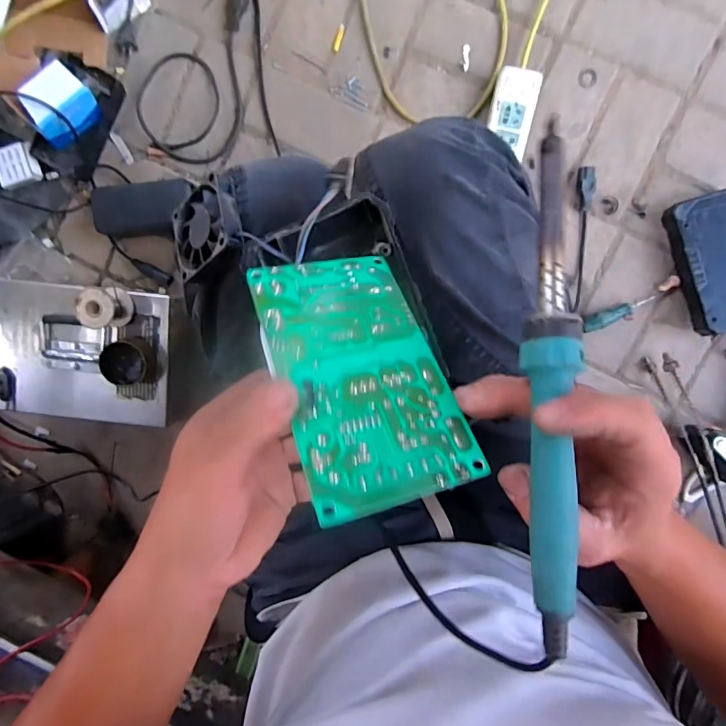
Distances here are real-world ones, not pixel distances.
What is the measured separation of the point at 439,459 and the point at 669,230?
0.665 m

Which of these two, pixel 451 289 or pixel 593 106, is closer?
pixel 451 289

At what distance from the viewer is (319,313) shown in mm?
259

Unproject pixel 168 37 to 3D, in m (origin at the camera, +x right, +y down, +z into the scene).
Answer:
(-0.294, -0.492, 0.701)

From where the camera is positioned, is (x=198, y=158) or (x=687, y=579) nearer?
(x=687, y=579)

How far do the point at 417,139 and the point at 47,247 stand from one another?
0.692m

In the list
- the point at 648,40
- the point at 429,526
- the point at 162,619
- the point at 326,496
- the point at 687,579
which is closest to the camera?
the point at 326,496

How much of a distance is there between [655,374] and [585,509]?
57.8cm

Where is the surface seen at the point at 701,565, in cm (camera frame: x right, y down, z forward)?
(19.8, 11.8, 27.0)

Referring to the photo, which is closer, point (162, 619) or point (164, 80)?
point (162, 619)

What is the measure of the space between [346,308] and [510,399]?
0.103m

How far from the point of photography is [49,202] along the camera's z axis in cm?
73.8

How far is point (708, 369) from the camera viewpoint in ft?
2.313

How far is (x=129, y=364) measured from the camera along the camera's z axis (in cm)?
65.0

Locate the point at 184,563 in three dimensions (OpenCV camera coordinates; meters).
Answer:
(-0.086, 0.096, 0.222)

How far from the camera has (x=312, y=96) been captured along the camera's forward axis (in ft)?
2.293

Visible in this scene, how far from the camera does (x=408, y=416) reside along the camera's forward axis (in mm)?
231

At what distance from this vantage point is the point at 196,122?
28.17 inches

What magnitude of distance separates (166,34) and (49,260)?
1.295ft

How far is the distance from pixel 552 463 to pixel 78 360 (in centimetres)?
68.2

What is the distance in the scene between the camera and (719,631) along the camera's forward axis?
27.7cm

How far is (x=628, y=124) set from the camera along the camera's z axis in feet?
2.196

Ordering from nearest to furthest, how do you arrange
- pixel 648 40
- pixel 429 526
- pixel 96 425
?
pixel 429 526
pixel 648 40
pixel 96 425
